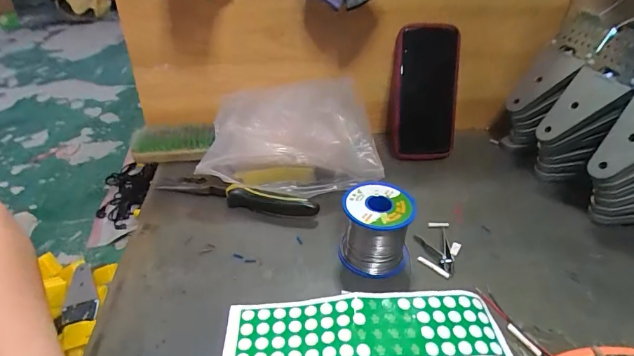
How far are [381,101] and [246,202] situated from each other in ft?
0.85

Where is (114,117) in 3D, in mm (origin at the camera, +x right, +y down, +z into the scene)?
(-1242, -373, 2444)

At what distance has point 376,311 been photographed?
32.6 centimetres

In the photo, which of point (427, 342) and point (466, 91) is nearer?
point (427, 342)

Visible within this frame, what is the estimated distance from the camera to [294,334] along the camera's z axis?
31.5 cm

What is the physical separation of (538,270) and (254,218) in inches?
11.45

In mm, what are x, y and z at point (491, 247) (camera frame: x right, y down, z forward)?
(180, 72, 412)

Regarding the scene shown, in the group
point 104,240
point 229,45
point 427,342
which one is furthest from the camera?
point 104,240

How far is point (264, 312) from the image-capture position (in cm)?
33.2

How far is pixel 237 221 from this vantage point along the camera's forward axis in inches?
16.96

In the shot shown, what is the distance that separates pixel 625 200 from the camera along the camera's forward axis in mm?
424

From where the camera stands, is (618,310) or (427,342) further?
(618,310)

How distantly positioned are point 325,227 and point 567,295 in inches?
9.24

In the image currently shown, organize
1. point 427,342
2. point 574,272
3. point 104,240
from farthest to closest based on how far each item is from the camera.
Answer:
1. point 104,240
2. point 574,272
3. point 427,342

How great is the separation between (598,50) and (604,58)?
0.01 metres

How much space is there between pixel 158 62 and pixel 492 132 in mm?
483

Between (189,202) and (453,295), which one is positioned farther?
(189,202)

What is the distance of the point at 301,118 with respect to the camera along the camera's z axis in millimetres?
490

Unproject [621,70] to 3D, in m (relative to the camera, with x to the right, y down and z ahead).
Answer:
(0.344, -0.121, 0.449)

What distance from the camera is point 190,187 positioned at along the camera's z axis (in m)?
0.47

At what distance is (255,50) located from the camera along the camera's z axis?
53.1 cm

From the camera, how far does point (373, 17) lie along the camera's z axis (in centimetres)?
51.8

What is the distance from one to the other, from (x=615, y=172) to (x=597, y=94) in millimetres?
95
